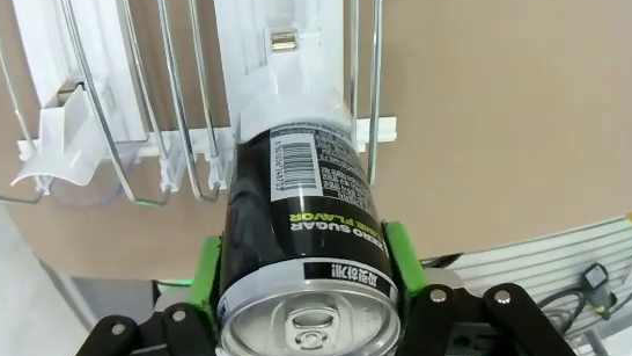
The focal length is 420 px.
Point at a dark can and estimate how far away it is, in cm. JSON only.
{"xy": [306, 306], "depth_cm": 10.5}
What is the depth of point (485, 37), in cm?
22.3
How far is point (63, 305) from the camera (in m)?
1.621
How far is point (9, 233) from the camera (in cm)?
133.9
